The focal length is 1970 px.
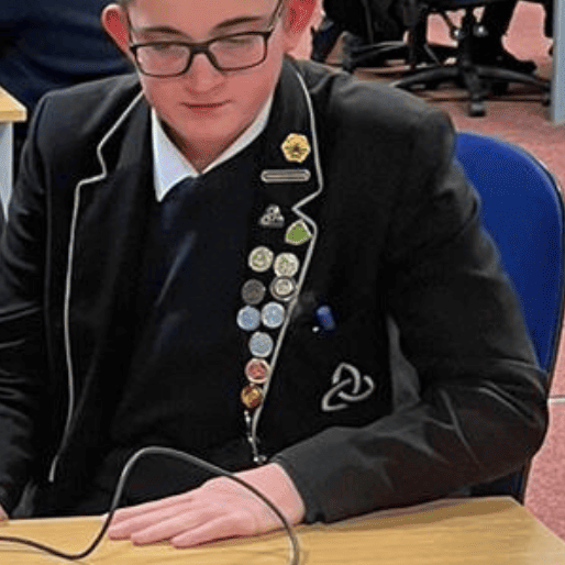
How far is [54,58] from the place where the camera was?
3.90 m

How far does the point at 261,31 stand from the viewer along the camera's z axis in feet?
6.29

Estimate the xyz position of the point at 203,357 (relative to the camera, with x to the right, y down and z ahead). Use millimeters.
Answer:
(-80, 77, 2014)

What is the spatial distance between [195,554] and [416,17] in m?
5.89

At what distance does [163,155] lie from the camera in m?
2.03

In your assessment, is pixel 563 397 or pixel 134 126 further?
pixel 563 397

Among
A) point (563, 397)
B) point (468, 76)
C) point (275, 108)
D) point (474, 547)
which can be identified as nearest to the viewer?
point (474, 547)

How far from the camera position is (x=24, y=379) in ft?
6.73

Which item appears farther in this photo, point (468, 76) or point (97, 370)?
point (468, 76)

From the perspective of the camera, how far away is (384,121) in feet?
6.61

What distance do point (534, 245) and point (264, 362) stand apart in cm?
37

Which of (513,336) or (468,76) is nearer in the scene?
(513,336)

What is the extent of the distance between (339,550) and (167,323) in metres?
0.39

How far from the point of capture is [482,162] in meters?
2.27

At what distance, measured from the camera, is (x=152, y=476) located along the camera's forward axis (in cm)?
201

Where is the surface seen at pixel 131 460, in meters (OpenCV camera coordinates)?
(-0.14, 0.16, 1.78)

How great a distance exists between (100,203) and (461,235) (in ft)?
1.22

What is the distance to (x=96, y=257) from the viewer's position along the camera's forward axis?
2022 millimetres

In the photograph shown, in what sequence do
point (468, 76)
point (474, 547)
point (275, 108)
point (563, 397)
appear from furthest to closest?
point (468, 76) → point (563, 397) → point (275, 108) → point (474, 547)

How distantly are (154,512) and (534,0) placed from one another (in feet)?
19.2

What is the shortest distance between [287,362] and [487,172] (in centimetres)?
40

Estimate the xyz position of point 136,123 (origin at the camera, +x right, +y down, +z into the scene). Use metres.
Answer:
(-0.15, -0.17, 2.05)

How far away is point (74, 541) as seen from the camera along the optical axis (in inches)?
67.5
